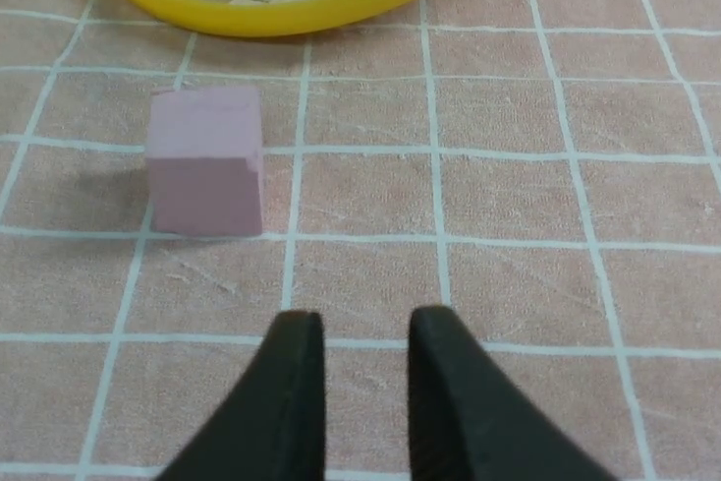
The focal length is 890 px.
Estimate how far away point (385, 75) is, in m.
0.347
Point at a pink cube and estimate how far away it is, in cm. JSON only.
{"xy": [205, 151], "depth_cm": 26.5}
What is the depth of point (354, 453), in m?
0.230
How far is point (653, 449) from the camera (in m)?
0.230
